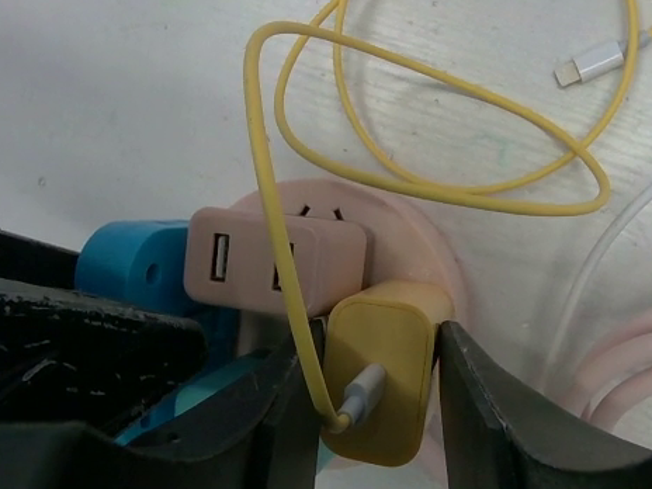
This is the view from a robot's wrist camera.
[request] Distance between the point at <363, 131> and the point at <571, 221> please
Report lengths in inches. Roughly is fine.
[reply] 3 inches.
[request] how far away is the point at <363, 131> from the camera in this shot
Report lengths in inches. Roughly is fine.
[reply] 8 inches.
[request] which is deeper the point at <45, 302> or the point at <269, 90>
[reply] The point at <269, 90>.
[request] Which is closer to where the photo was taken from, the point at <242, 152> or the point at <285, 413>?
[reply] The point at <285, 413>.
